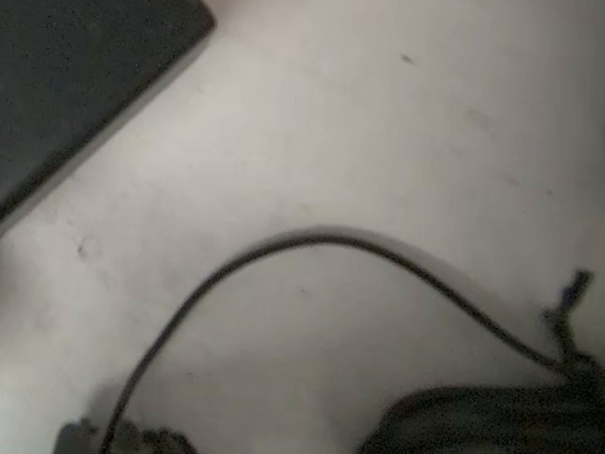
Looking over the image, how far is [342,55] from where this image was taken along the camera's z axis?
0.107 meters

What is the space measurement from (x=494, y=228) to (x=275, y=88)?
0.138 feet

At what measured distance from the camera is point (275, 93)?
4.08 inches

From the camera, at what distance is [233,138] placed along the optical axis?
4.02 inches

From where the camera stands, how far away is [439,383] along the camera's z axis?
0.377 ft

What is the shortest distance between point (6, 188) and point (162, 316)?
39 millimetres

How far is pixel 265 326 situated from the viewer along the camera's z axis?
10.6 centimetres

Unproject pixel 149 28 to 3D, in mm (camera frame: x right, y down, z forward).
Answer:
(-19, -24, 74)

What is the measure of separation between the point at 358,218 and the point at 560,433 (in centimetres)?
4.1

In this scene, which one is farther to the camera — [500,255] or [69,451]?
[500,255]

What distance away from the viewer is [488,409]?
0.373 ft

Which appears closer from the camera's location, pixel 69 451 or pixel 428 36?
pixel 69 451

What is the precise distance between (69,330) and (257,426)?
34 millimetres

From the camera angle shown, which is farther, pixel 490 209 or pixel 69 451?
pixel 490 209

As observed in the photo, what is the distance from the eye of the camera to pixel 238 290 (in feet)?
0.341

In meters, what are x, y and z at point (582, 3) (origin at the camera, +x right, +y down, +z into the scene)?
(0.046, -0.037, 0.118)

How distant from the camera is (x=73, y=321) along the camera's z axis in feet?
0.317

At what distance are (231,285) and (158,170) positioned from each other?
2.2 centimetres

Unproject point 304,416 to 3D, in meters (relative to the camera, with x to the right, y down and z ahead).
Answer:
(-0.001, 0.028, 0.109)

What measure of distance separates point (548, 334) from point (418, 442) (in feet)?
0.092

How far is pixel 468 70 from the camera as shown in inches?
4.45
